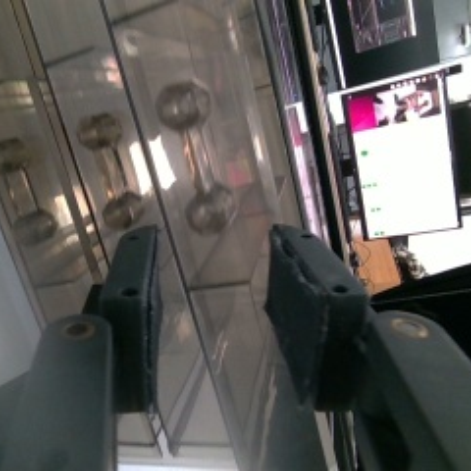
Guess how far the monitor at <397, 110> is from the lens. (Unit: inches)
57.3 inches
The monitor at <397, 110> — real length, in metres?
0.543 metres
